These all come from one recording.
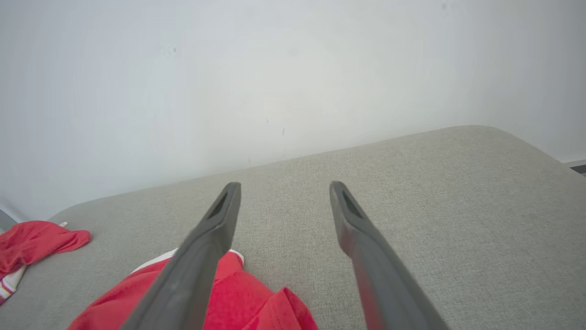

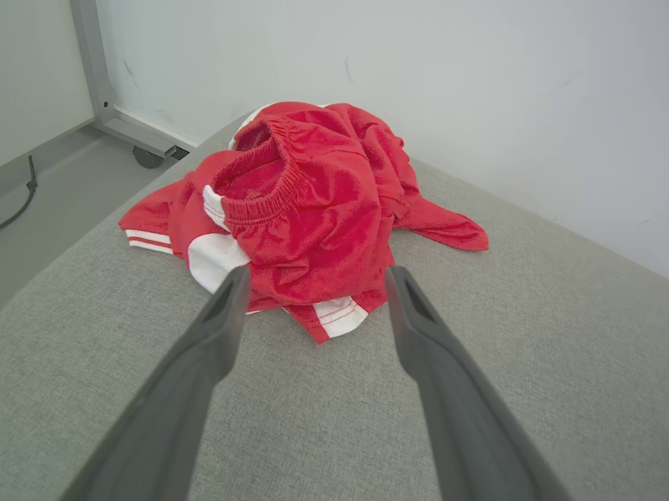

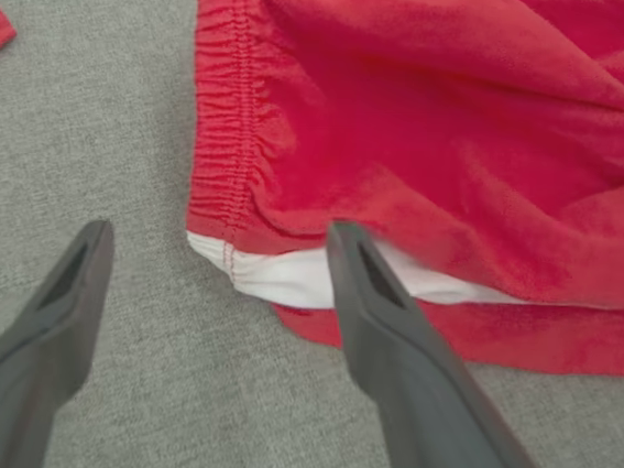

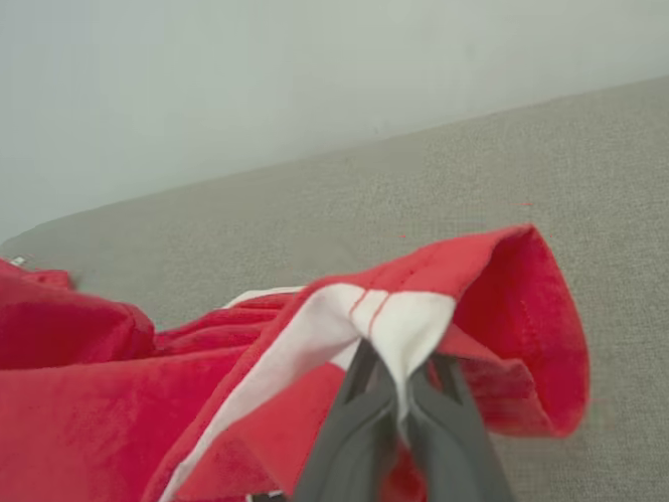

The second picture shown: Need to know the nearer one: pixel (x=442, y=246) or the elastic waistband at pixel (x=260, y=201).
Comparing pixel (x=442, y=246) and the elastic waistband at pixel (x=260, y=201), the smaller distance from the camera belongs to the elastic waistband at pixel (x=260, y=201).

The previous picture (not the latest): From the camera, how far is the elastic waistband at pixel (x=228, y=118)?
The z-distance from the camera to the elastic waistband at pixel (x=228, y=118) is 14.5 centimetres.

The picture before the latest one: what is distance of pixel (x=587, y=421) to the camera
Pixel (x=587, y=421) lies at roughly 18.6 centimetres from the camera.

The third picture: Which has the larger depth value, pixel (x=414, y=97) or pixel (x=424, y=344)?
Out of pixel (x=414, y=97) and pixel (x=424, y=344), the one further from the camera is pixel (x=414, y=97).

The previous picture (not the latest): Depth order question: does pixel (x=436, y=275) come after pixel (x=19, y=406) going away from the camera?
Yes

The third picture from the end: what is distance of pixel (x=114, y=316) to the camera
The camera is separated from pixel (x=114, y=316) by 22.1 centimetres.

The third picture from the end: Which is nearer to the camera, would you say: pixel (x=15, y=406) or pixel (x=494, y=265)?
Between pixel (x=15, y=406) and pixel (x=494, y=265), the one more in the foreground is pixel (x=15, y=406).

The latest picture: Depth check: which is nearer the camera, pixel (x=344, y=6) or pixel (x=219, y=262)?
Pixel (x=344, y=6) and pixel (x=219, y=262) differ in depth, and the closer of them is pixel (x=219, y=262).

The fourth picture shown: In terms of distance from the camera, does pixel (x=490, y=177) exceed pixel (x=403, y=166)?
No

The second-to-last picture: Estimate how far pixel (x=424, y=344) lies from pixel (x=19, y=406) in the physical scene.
As the crow flies, pixel (x=19, y=406) to pixel (x=424, y=344) is 5.5 centimetres.

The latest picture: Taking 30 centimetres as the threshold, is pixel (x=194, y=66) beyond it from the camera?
Yes

